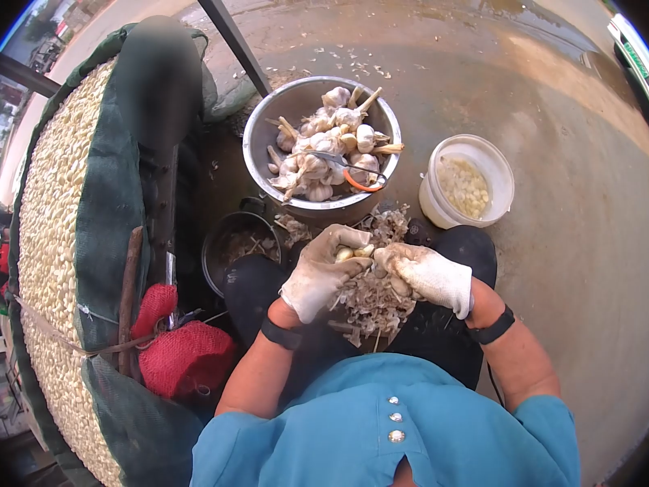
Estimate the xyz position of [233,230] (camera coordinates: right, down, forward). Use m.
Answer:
(-0.328, -0.047, 0.853)

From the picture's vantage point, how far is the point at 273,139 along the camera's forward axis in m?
0.547

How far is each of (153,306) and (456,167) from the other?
89.6 cm

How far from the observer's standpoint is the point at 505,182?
600 millimetres

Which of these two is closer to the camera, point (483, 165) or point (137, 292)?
point (137, 292)

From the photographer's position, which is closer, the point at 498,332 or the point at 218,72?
the point at 498,332

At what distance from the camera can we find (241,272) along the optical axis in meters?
0.409

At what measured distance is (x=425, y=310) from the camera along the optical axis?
408mm

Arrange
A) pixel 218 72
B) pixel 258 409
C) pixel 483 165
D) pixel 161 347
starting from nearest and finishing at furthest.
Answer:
pixel 258 409 → pixel 161 347 → pixel 483 165 → pixel 218 72

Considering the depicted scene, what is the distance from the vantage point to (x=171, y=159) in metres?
0.445

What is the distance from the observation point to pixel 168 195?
436 mm

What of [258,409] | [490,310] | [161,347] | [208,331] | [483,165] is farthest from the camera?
[483,165]

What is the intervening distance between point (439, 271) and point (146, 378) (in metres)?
0.476

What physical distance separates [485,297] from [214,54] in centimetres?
164.5

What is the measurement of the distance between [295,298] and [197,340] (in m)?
0.223

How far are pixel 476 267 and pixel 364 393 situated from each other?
26.1cm

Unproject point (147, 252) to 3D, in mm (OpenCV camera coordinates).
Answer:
(-334, 16, 384)

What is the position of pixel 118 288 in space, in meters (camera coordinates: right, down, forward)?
(-0.365, 0.077, 0.323)

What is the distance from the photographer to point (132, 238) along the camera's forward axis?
13.71 inches

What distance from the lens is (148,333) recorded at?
1.143 ft

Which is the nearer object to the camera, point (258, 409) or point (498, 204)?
point (258, 409)

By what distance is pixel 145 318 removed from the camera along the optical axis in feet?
1.118

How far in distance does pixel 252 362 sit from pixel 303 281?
0.135 m
